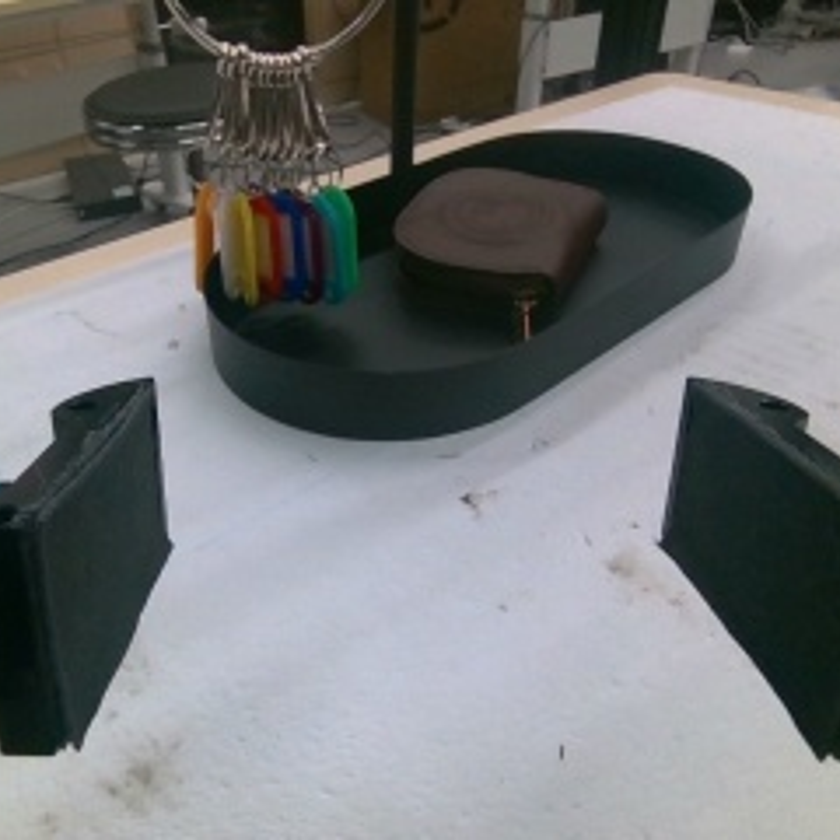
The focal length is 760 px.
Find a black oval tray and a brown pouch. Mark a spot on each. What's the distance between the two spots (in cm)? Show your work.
Black oval tray: at (390, 390), depth ≈ 26.0 cm
Brown pouch: at (495, 232), depth ≈ 34.5 cm
Offset across the image ≈ 9.1 cm
Depth offset = 34.5 - 26.0 = 8.5 cm
Straight-line distance = √(offset across the image² + depth offset²) = √(9.1² + 8.5²) = 12.5 cm
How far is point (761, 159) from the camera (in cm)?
48.5
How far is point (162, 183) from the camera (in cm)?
202.5
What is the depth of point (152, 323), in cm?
35.0
